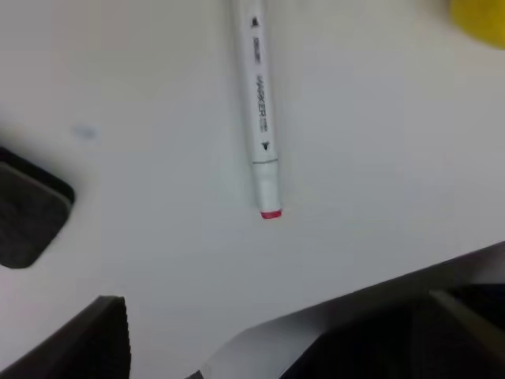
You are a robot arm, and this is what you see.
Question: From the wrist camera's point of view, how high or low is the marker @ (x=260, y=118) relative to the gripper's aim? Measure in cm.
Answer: up: 1 cm

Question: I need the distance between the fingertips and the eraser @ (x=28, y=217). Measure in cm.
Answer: 18 cm

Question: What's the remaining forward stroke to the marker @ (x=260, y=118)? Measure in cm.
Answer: 16 cm

